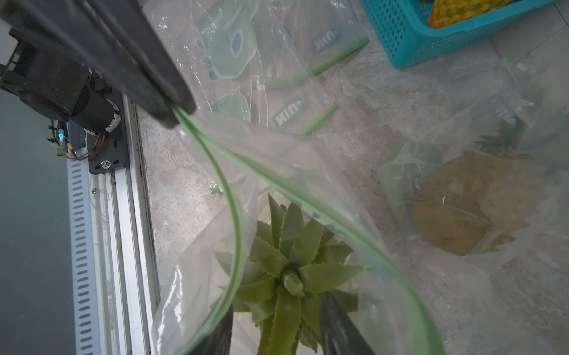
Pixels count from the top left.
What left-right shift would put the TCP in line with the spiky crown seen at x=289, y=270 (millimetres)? right: 7 mm
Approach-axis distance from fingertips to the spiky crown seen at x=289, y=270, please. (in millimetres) roughly 23 mm
